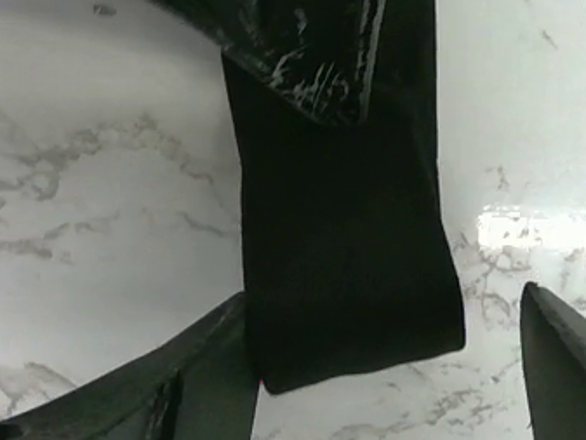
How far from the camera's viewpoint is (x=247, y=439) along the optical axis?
0.451 ft

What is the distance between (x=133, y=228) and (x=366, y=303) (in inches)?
2.84

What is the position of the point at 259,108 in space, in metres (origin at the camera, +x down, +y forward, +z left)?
(-0.027, 0.170, 0.008)

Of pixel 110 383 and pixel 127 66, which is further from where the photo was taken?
pixel 127 66

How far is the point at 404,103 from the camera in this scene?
0.167m

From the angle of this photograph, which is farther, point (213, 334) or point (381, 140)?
point (381, 140)

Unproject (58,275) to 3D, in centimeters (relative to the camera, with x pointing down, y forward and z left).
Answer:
(1.5, 19.5, 6.2)

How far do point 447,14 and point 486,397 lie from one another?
109mm

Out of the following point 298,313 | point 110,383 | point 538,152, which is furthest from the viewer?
point 538,152

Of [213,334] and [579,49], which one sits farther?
[579,49]

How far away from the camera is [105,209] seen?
0.189m

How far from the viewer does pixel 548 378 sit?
0.117m

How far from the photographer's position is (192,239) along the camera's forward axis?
189 millimetres

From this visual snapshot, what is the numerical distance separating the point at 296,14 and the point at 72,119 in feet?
0.244

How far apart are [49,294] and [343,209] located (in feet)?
0.294

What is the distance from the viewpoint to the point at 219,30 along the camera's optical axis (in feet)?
0.464

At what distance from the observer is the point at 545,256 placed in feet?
0.598

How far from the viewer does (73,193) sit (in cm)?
18.9

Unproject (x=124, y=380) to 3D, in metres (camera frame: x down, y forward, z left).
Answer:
(0.022, 0.099, 0.023)

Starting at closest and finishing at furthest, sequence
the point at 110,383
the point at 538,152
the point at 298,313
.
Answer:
the point at 110,383
the point at 298,313
the point at 538,152

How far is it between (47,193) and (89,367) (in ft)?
0.164

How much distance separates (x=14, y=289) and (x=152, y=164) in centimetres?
5.2

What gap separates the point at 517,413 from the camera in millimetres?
195
